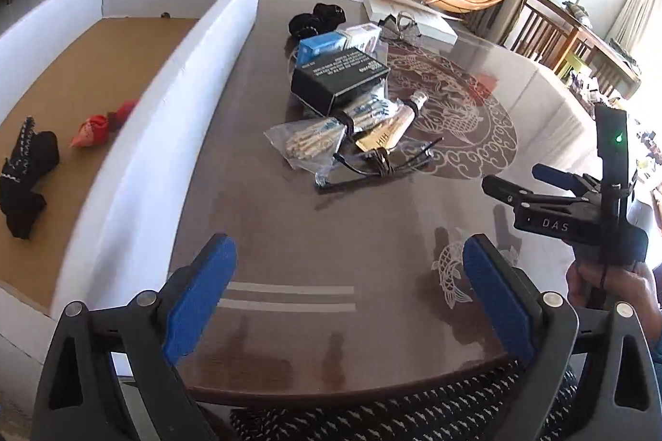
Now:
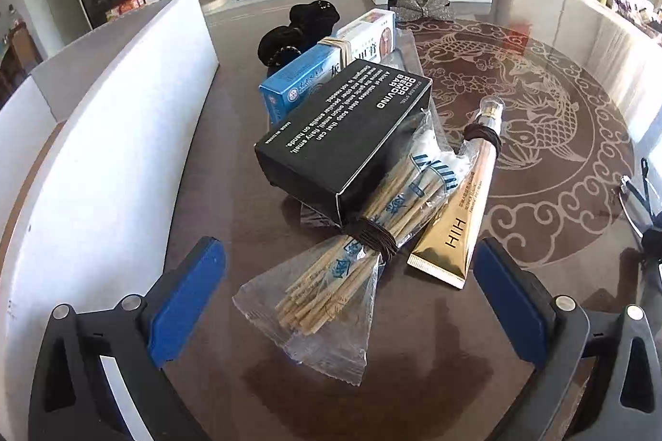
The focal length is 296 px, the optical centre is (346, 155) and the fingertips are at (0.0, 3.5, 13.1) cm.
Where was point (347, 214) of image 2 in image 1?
[333, 109]
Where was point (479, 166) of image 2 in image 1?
[403, 116]
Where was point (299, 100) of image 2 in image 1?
[320, 55]
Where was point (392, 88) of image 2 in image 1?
[368, 65]
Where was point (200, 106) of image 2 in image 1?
[242, 44]
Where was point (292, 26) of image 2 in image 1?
[314, 15]
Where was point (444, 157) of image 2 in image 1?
[385, 100]
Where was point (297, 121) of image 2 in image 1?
[318, 63]
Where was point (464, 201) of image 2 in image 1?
[390, 128]
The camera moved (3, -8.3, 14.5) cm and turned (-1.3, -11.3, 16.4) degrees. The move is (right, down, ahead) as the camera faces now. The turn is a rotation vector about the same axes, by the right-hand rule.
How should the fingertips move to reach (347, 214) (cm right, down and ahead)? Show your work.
In image 1: (333, 109)
Lens distortion: small
Without the rotation = (333, 109) rotated by (1.3, 11.3, -16.4) degrees = (377, 99)
Shift in y = 99 − 214 = -115 px
Pixels from centre = 99 − 155 = -56 px
Depth = (focal length × move down − pixels from centre × move ahead) ÷ shift = (296 × (-8.3) − (-56) × 14.5) ÷ (-115) = (-2456.8 − (-812)) ÷ (-115) = -1644.8 ÷ (-115) = 14.3 cm
Right of the camera = (x − centre x) × depth ÷ focal length = (347 − 346) × 14.3 ÷ 296 = 0.0 cm
Down from the camera = (y − centre y) × depth ÷ focal length = (214 − 155) × 14.3 ÷ 296 = 2.9 cm
Offset = (right, down, depth) − fingertips = (0.0, 2.9, 14.3) − (0.0, 3.5, 13.1) = (0.0, -0.6, 1.2) cm
Between the fingers? maybe
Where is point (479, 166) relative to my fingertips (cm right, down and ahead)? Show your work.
In image 1: (403, 116)
Lens distortion: small
Without the rotation = (403, 116) rotated by (1.3, 11.3, -16.4) degrees = (451, 83)
Shift in y = 83 − 166 = -83 px
Pixels from centre = 83 − 155 = -72 px
Depth = (focal length × move down − pixels from centre × move ahead) ÷ shift = (296 × (-8.3) − (-72) × 14.5) ÷ (-83) = (-2456.8 − (-1044)) ÷ (-83) = -1412.8 ÷ (-83) = 17.0 cm
Right of the camera ≈ 8.3 cm
Down from the camera ≈ 0.7 cm
Offset = (right, down, depth) − fingertips = (8.3, 0.7, 17.0) − (0.0, 3.5, 13.1) = (8.3, -2.8, 3.9) cm
Between the fingers? no
